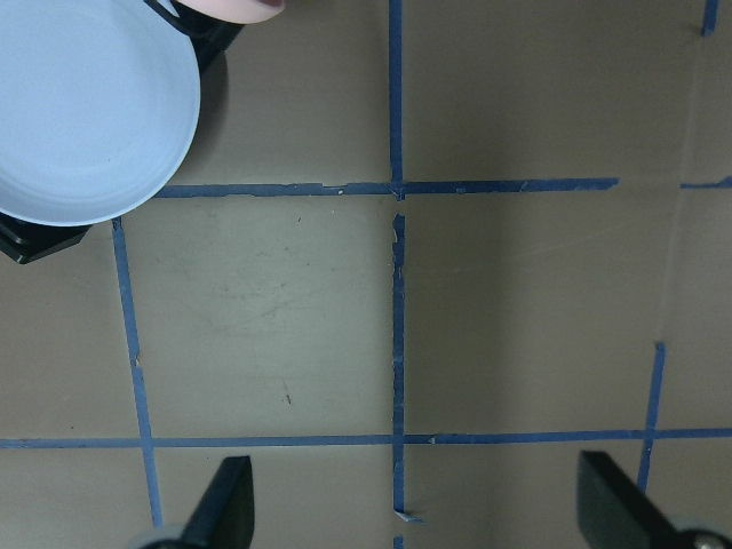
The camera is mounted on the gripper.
depth to the surface at (687, 21): 410 millimetres
the surface at (118, 474) observed depth: 519 millimetres
dist the surface at (591, 104) to the surface at (662, 200): 103 millimetres
the surface at (591, 104) camera distance: 426 millimetres
